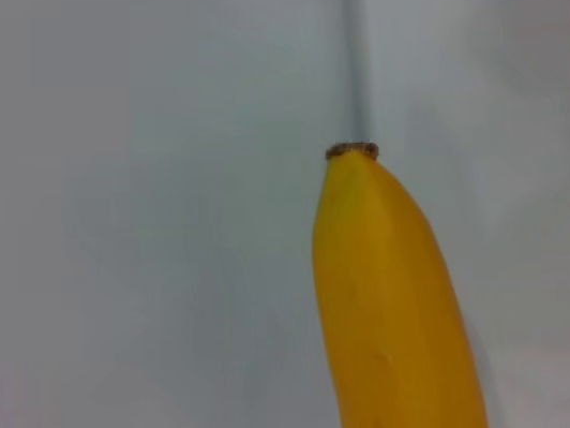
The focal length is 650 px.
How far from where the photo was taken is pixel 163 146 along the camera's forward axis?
31.4cm

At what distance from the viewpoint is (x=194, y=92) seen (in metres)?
0.314

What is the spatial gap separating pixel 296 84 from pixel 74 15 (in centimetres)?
11.7

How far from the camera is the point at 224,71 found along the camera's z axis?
314 mm

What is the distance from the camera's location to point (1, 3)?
1.071ft

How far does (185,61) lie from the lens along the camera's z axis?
31.6 cm

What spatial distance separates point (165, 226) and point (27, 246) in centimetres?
7.0

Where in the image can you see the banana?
(394,325)

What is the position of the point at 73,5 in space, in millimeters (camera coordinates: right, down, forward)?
(-105, -104, 323)

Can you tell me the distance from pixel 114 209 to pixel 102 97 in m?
0.056

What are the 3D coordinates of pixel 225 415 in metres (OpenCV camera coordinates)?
(-0.028, 0.094, 0.304)

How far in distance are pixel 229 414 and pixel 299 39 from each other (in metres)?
0.179

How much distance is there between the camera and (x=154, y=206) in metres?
0.313

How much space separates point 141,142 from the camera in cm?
31.5

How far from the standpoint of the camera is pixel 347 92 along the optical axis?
1.010 feet
